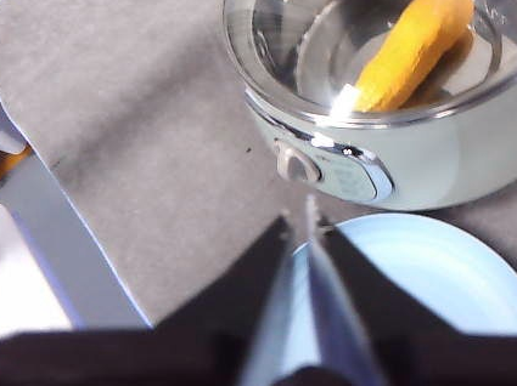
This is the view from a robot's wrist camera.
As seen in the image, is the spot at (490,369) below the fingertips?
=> Yes.
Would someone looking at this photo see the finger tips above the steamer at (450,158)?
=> No.
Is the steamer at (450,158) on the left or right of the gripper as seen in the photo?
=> Right.
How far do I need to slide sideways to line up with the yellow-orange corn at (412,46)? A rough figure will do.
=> 8 centimetres to the right.
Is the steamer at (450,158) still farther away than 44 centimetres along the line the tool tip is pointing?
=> No.
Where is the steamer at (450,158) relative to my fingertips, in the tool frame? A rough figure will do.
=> 9 centimetres to the right, 7 centimetres down, 18 centimetres forward.
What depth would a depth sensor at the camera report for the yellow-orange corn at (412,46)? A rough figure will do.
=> About 39 centimetres.
